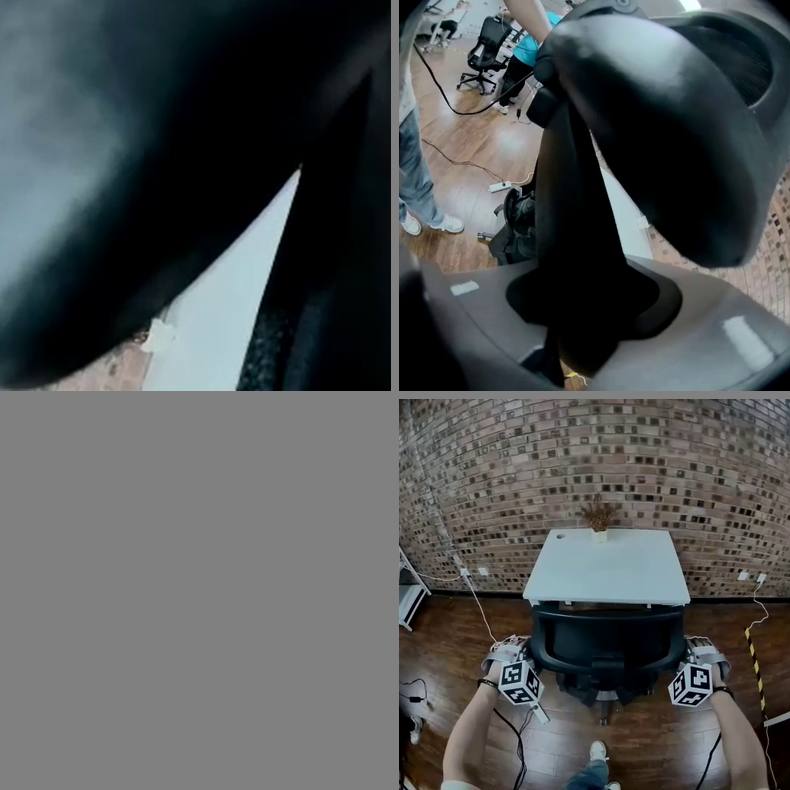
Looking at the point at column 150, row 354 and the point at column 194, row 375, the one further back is the point at column 150, row 354.
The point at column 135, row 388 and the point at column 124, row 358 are 10.8 cm apart.
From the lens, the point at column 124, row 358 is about 87.5 cm away.
